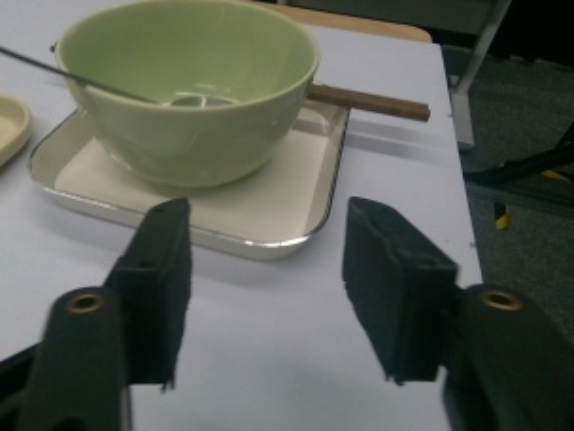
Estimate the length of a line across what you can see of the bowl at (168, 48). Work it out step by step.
Actual size: about 9.7 cm
Opposite edges: (70, 91), (304, 91)
Size in the image = 304 - 70 = 234 px
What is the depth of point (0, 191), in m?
0.21
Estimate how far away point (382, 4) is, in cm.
151.2
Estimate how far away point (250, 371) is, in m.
0.15
